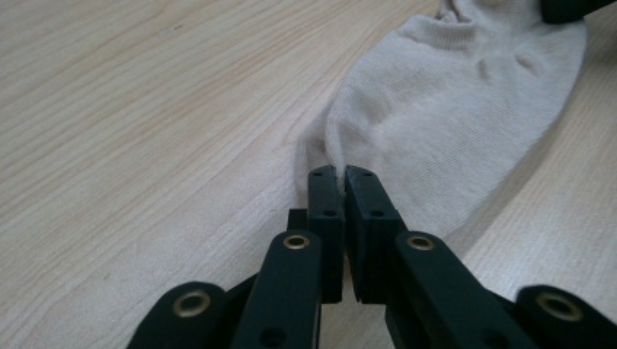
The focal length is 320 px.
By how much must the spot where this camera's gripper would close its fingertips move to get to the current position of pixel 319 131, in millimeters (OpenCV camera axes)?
(-5, -26, 24)

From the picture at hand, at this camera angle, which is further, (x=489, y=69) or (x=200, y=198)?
(x=489, y=69)

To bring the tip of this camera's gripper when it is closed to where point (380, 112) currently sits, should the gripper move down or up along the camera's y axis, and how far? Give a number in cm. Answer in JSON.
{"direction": "up", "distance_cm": 3.5}

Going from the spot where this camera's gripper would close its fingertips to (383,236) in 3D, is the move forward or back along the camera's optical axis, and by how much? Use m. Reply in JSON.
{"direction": "back", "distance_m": 0.037}

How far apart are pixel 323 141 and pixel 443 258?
7.4 centimetres

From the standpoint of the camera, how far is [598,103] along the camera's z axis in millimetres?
164

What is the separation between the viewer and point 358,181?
0.095m

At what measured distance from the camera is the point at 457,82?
0.511 feet

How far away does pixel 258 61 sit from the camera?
17.6 cm

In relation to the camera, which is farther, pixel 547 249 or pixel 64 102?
pixel 64 102

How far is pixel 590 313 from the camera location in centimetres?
5.4

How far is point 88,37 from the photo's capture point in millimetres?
185

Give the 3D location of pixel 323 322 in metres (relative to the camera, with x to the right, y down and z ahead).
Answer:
(0.005, 0.053, 0.112)

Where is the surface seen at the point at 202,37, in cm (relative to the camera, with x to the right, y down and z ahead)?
(-6.2, -8.1, 18.6)

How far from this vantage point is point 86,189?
0.137 m

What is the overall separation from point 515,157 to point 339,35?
0.117 m

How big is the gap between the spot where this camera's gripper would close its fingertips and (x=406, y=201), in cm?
2.6

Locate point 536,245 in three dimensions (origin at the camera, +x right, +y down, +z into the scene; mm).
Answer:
(92, 28, 127)

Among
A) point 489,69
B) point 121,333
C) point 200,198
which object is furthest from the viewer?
point 489,69

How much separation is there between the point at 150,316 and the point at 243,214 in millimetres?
78

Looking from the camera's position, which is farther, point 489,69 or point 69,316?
point 489,69

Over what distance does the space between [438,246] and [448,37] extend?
13.8cm

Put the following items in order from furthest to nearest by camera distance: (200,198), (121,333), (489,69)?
(489,69) > (200,198) > (121,333)

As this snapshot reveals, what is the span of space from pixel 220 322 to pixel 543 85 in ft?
0.602

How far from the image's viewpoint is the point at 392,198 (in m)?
0.116

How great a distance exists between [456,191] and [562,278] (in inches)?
2.17

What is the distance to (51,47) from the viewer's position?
0.592 ft
